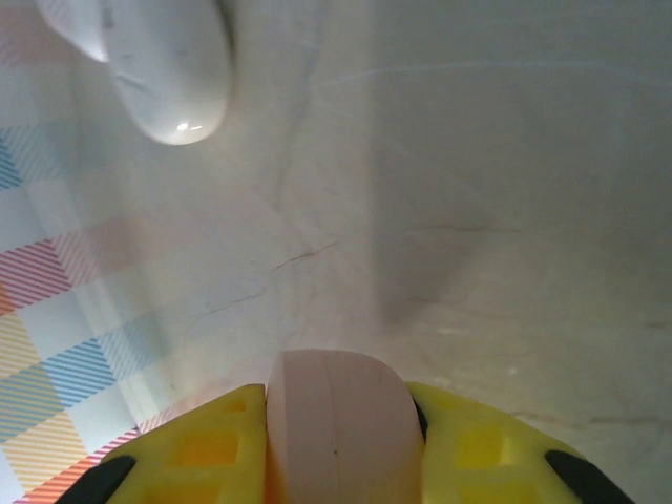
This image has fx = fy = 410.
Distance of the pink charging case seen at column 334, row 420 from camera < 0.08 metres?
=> yes
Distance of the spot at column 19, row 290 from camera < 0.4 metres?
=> no
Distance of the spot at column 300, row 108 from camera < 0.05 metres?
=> no
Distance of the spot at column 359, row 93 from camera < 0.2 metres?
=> yes
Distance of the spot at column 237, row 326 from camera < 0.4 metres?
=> yes
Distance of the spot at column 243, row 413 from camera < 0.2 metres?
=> yes
